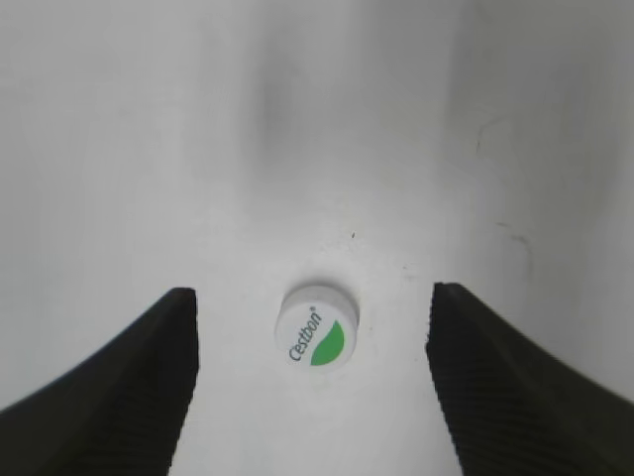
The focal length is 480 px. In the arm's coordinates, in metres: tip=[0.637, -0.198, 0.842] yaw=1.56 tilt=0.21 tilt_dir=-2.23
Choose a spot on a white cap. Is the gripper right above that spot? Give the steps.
White cap: pixel (318, 321)
Spot straight below the gripper: (339, 236)
Offset right in the image ≈ -0.007 m
Offset up in the image ≈ -0.032 m
Image right, in the arm's axes = (cos(yaw), sin(yaw)) = (cos(1.56), sin(1.56)) = (0.011, 1.000)
Image up, in the arm's axes = (-sin(yaw), cos(yaw)) = (-1.000, 0.011)
Move = offset right × image right + offset up × image up = -0.007 × (0.011, 1.000) + (-0.032) × (-1.000, 0.011) = (0.032, -0.007) m
New position = tip + move = (0.637, -0.198) + (0.032, -0.007) = (0.669, -0.205) m
Distance to move = √(0.032² + (-0.007)²) = 0.033 m
Lined up (within 0.02 m)? 0.033 ≥ 0.02, so no
